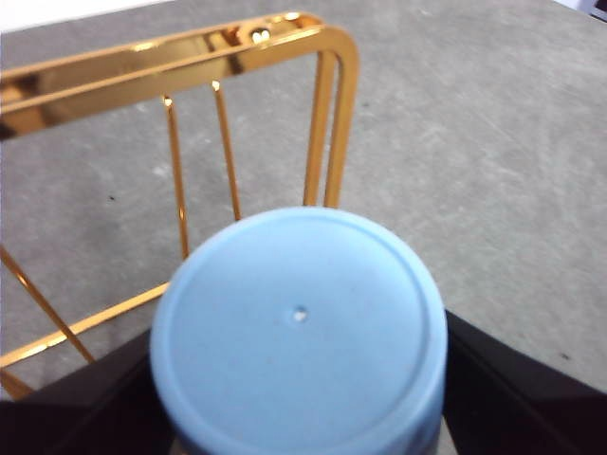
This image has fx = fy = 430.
**Question:** Please report the distance between the lens and the spot at (96, 71). Use a full sentence.
**Answer:** The camera sees the spot at (96, 71) at a depth of 3.5 inches.

**Question:** depth of the spot at (482, 45)
Use a full sentence.
**Answer:** The photo places the spot at (482, 45) at a depth of 19.0 inches.

**Question:** Which is the more faraway one, the spot at (199, 372) or the spot at (442, 168)? Use a full sentence.
**Answer:** Comparing how far the spot at (199, 372) and the spot at (442, 168) are from the camera, the farther is the spot at (442, 168).

**Question:** Find the depth of the spot at (473, 392). Use a full sentence.
**Answer:** From the lens, the spot at (473, 392) is about 3.8 inches away.

**Question:** Which sits closer to the camera, the spot at (339, 184) or the spot at (53, 113), in this frame? Use a full sentence.
**Answer:** Of the spot at (339, 184) and the spot at (53, 113), the camera is closer to the spot at (53, 113).

**Question:** How distant is the spot at (199, 372) from the spot at (482, 45)? Use a full sentence.
**Answer:** The estimated distance from the spot at (199, 372) to the spot at (482, 45) is 20.2 inches.

**Question:** Measure how far the spot at (96, 71) and the spot at (53, 113) are from each other. Use a full sentence.
**Answer:** distance from the spot at (96, 71) to the spot at (53, 113) is roughly 0.5 inches

